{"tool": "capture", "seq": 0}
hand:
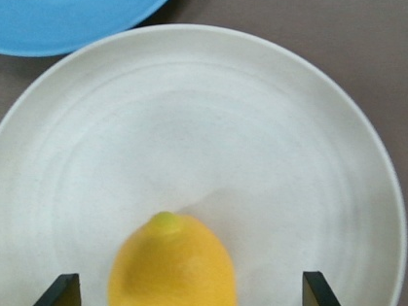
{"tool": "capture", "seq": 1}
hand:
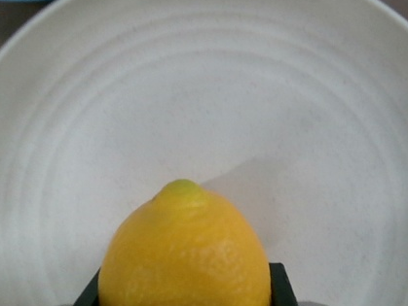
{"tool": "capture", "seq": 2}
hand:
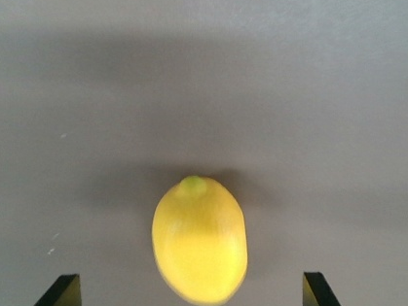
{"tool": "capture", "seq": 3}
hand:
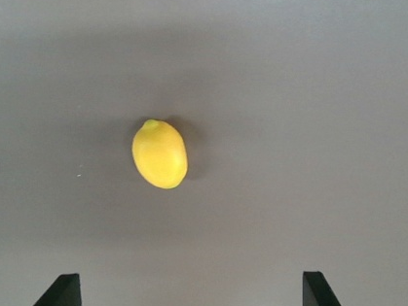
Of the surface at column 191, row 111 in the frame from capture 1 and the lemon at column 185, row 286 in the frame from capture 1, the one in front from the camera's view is the lemon at column 185, row 286 in the frame from capture 1.
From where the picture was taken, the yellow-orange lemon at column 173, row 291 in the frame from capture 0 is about 17 cm away.
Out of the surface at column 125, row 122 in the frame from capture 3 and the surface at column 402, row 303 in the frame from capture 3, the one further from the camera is the surface at column 402, row 303 in the frame from capture 3.
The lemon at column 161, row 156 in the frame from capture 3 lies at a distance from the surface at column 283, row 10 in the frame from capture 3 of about 22 cm.
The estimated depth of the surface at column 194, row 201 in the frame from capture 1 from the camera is 13 cm.
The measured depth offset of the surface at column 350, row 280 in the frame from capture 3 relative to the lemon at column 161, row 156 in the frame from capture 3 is 11 cm.
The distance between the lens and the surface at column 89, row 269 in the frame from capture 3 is 58 cm.
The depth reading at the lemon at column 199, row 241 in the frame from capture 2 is 23 cm.
